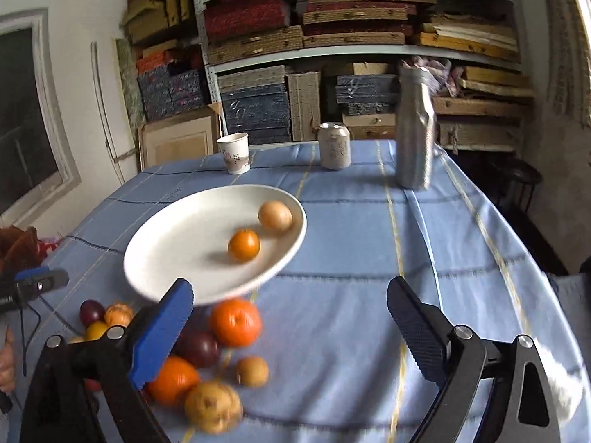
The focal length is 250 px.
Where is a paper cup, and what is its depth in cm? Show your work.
Location: (233, 146)
Edges: (223, 156), (248, 151)
Apparent span = sqrt((248 - 223)^2 + (156 - 151)^2) = 25 px
True span: about 5.9 cm
Distance from the camera = focal length * true span / apparent span = 250 * 5.9 / 25 = 59.0 cm
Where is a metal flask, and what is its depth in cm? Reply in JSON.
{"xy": [415, 115], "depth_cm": 34.9}
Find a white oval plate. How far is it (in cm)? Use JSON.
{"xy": [183, 242], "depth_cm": 35.2}
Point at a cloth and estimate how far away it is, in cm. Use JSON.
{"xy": [333, 407], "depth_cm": 14.8}
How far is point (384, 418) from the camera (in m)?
0.127
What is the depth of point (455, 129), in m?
1.072
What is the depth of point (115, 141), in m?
1.308
